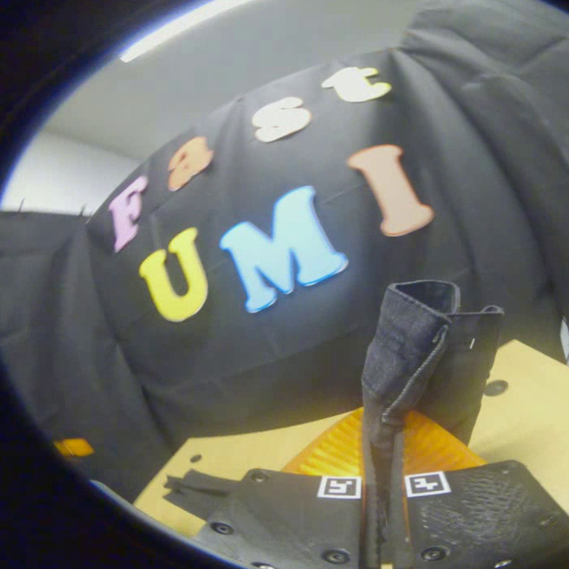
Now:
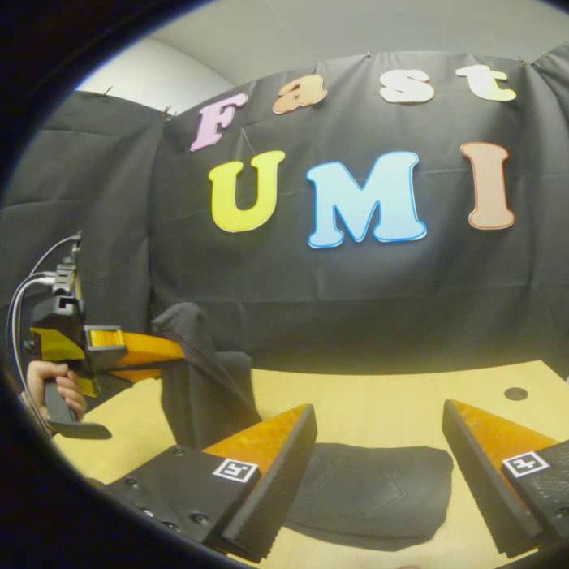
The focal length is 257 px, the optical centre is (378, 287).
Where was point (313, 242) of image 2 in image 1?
[251, 307]
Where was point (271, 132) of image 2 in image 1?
[177, 211]
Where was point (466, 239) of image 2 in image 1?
[390, 251]
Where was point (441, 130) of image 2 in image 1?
[327, 151]
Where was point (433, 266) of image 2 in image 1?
[368, 290]
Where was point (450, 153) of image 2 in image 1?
[342, 171]
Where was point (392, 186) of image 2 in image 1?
[298, 227]
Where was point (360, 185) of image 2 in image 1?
[270, 237]
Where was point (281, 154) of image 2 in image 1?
[193, 231]
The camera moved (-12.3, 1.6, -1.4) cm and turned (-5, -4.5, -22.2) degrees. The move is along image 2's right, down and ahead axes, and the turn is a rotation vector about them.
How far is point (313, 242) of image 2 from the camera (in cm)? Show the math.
Same point in image 1: (251, 307)
Lens distortion: too large to triangulate
Depth ≈ 80.6 cm
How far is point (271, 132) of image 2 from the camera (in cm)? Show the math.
Same point in image 1: (177, 211)
Lens distortion: too large to triangulate
Depth ≈ 80.0 cm
